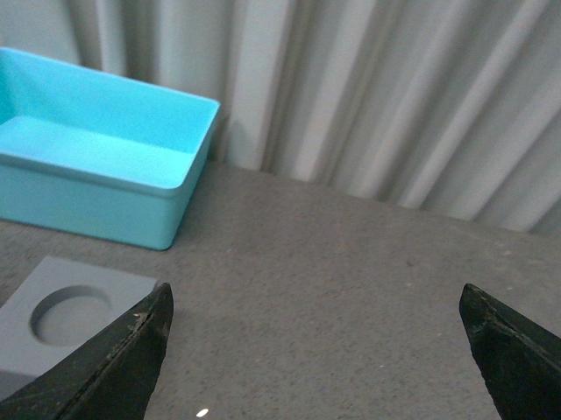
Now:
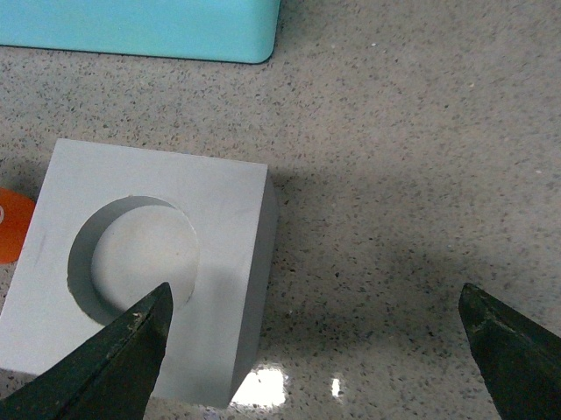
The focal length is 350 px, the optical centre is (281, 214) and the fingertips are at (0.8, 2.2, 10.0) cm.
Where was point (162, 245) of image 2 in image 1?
[87, 317]
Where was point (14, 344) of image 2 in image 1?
out of view
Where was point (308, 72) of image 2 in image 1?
[189, 258]
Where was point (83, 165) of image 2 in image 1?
[55, 270]
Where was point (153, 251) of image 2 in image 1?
[80, 319]
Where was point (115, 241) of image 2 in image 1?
[57, 312]
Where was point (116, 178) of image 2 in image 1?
[72, 277]
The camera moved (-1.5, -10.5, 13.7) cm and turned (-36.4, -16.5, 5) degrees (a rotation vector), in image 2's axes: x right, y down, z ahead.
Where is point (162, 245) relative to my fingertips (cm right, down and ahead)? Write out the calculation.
In image 1: (87, 317)
Lens distortion: small
Without the rotation = (87, 317) rotated by (36.4, 16.5, -5) degrees = (204, 98)
Disparity in y = 98 − 245 = -147 px
Pixels from centre = 98 − 214 = -116 px
Depth = (focal length × move down − pixels from centre × move ahead) / disparity = (350 × (-10.5) − (-116) × 13.7) / (-147) = (-3675 − (-1589.2)) / (-147) = -2085.8 / (-147) = 14.2 cm
Right of the camera = (x − centre x) × depth / focal length = (162 − 281) × 14.2 / 350 = -4.8 cm
Down from the camera = (y − centre y) × depth / focal length = (245 − 214) × 14.2 / 350 = 1.3 cm
From the fingertips = (right, down, depth) − fingertips = (-4.8, 1.3, 14.2) − (0.8, 2.2, 10.0) = (-5.6, -0.9, 4.2) cm
Would closing now pinch that exact spot? no
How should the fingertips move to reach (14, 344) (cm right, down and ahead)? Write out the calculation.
In image 1: out of view, so can't triangulate
Estimated depth ≈ 12.3 cm
Right of the camera = (x − centre x) × depth / focal length = (14 − 281) × 12.3 / 350 = -9.4 cm
Down from the camera = (y − centre y) × depth / focal length = (344 − 214) × 12.3 / 350 = 4.6 cm
From the fingertips = (right, down, depth) − fingertips = (-9.4, 4.6, 12.3) − (0.8, 2.2, 10.0) = (-10.2, 2.4, 2.3) cm
Would closing now pinch that exact spot? no
